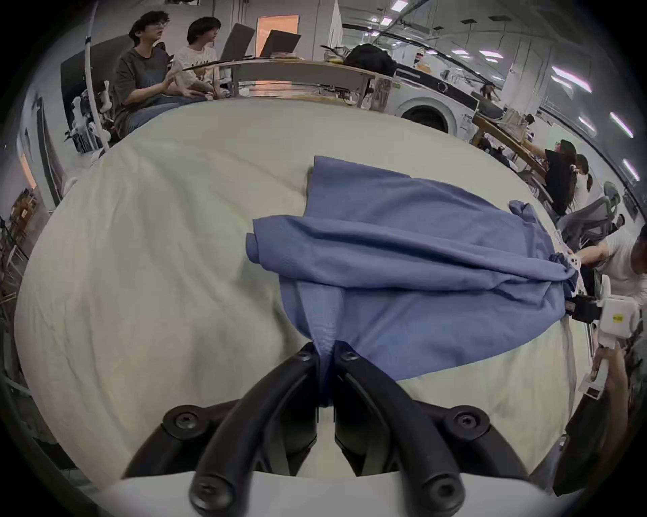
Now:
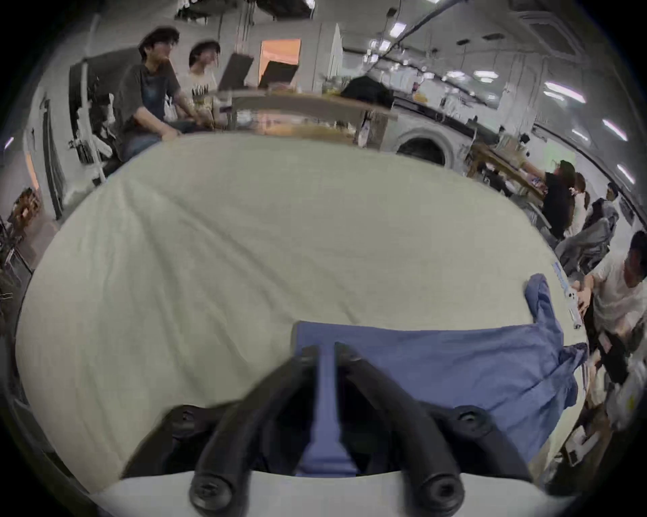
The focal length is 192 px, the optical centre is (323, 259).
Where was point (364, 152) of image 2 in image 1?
[366, 112]
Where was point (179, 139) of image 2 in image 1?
[183, 106]
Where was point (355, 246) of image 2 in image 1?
hidden
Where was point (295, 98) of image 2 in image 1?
[298, 63]
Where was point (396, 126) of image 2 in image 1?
[399, 94]
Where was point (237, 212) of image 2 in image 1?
[248, 145]
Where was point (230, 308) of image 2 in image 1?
[241, 207]
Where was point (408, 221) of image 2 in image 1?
[411, 160]
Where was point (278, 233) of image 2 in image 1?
[287, 157]
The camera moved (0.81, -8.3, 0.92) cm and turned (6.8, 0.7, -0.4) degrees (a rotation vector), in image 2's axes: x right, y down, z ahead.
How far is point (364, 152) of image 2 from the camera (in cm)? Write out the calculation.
Match in image 1: (366, 112)
Lens distortion: too large to triangulate
Depth ~ 60.5 cm
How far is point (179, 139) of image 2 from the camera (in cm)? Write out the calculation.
Match in image 1: (183, 106)
Lens distortion: too large to triangulate
Depth ~ 56.3 cm
